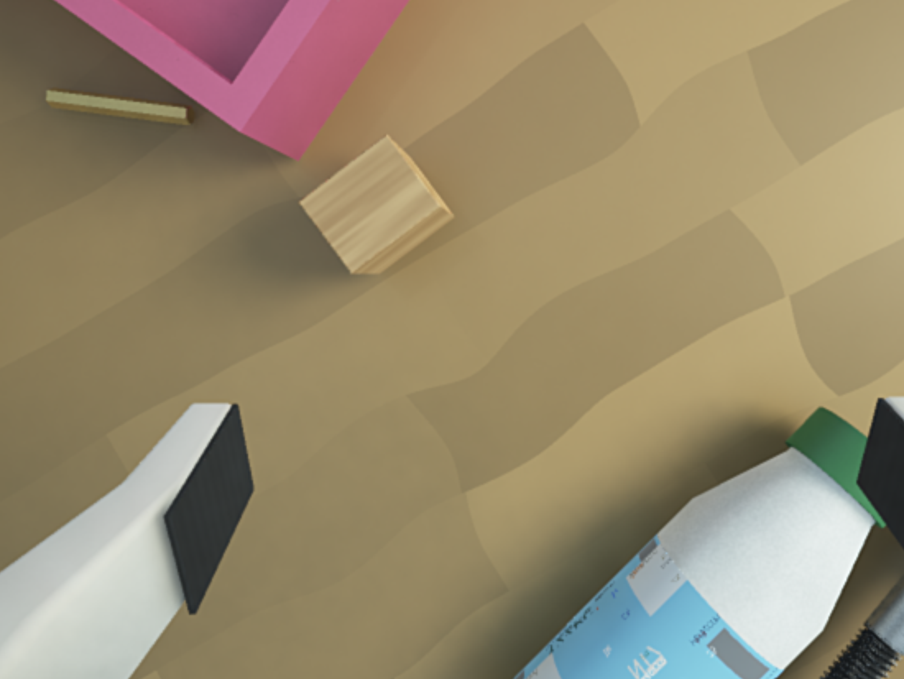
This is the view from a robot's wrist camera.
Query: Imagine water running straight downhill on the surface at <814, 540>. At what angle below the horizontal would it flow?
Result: 18 degrees.
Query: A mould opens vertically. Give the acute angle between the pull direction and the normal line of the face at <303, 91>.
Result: 90 degrees.
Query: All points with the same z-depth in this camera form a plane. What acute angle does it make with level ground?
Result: 8 degrees.
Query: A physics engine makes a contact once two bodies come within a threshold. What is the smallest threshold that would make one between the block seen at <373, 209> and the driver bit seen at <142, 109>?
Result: 0.050 m.
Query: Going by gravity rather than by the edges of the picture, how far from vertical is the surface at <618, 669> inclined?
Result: 52 degrees.
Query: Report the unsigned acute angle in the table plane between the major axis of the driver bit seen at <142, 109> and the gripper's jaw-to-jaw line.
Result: 8 degrees.
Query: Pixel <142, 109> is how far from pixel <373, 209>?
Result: 0.086 m.
